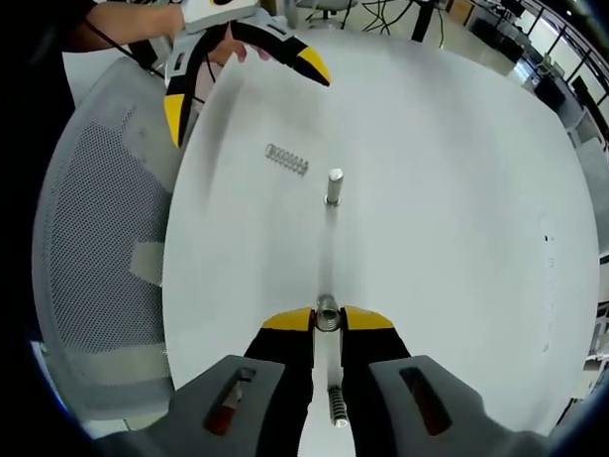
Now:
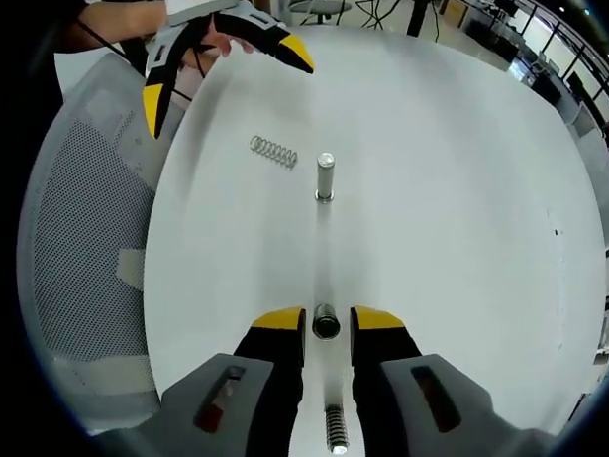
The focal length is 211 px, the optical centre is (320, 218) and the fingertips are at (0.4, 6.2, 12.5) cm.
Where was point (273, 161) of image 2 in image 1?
[286, 168]
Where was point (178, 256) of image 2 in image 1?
[197, 255]
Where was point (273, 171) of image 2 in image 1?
[285, 177]
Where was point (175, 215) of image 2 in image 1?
[193, 216]
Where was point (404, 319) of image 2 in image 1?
[393, 320]
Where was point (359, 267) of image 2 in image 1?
[360, 267]
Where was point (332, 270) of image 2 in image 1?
[336, 269]
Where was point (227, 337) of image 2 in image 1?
[237, 328]
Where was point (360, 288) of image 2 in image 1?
[360, 287]
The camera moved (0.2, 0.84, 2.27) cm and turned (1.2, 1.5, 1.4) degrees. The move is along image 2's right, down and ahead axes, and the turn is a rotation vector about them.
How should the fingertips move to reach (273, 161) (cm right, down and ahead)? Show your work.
Match in image 1: (286, 168)
Lens distortion: too large to triangulate
Estimated depth ≈ 20.0 cm
Right of the camera ≈ -4.7 cm
Down from the camera ≈ -5.6 cm
From the fingertips = (right, down, depth) − fingertips = (-4.7, -5.6, 20.0) − (0.4, 6.2, 12.5) = (-5.1, -11.8, 7.5) cm
Between the fingers? no
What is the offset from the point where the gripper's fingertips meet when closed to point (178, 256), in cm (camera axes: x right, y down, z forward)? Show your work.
Match in image 1: (197, 255)
Lens distortion: too large to triangulate
Estimated depth ≈ 16.8 cm
Right of the camera ≈ -13.8 cm
Down from the camera ≈ 3.7 cm
From the fingertips = (right, down, depth) − fingertips = (-13.8, 3.7, 16.8) − (0.4, 6.2, 12.5) = (-14.2, -2.5, 4.3) cm
Between the fingers? no
